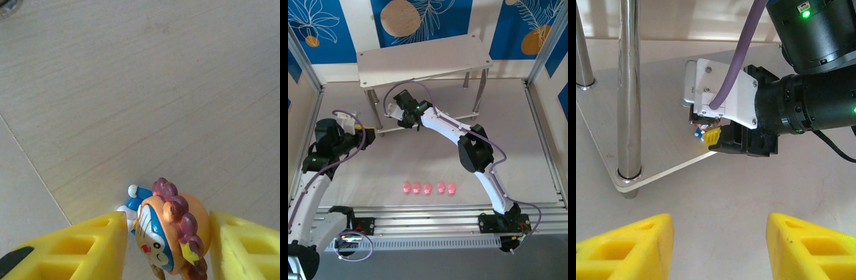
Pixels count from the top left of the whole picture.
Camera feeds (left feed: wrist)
(1) How far from the tips of my gripper is the small figurine at pixel (x=167, y=230)? Measure in inches.
Solution: Approx. 0.7 in
